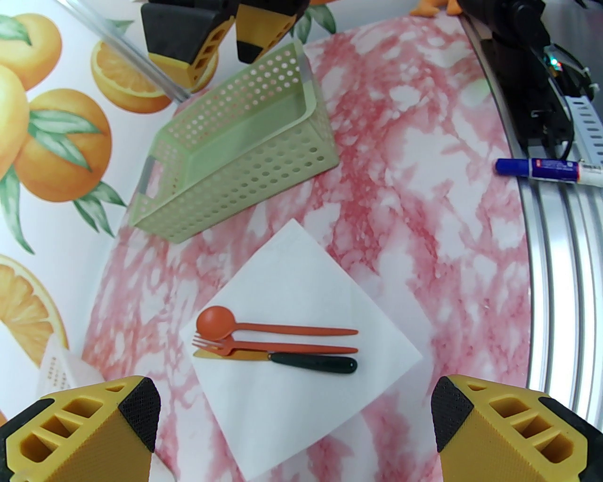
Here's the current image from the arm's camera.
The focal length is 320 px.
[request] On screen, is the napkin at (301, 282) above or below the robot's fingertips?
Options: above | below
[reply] above
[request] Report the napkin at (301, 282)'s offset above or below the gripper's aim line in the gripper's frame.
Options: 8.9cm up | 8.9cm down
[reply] 8.9cm down
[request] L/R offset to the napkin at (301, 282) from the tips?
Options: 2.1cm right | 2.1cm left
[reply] 2.1cm right
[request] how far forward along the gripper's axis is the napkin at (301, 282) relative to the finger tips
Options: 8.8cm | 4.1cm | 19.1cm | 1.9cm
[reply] 19.1cm
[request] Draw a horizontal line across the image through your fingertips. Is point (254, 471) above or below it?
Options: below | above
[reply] below
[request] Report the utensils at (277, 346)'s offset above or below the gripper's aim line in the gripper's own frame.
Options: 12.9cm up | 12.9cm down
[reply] 12.9cm down
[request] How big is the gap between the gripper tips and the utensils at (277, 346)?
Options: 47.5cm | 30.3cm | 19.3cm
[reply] 19.3cm
